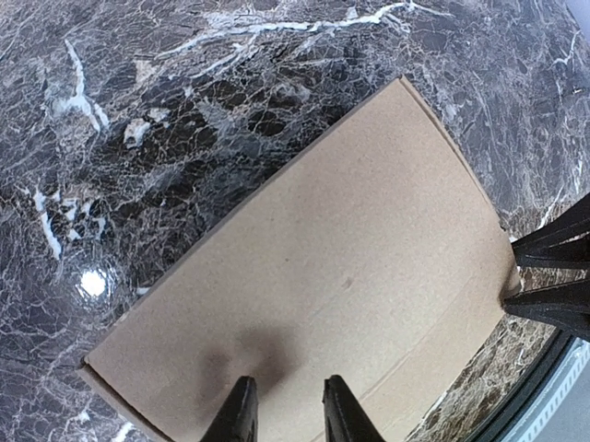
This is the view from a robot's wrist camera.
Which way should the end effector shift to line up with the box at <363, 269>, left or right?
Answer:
right
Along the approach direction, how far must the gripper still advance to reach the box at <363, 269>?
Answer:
roughly 1.5 inches
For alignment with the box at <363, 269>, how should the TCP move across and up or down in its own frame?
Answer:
right by 1.0 inches / up by 0.9 inches
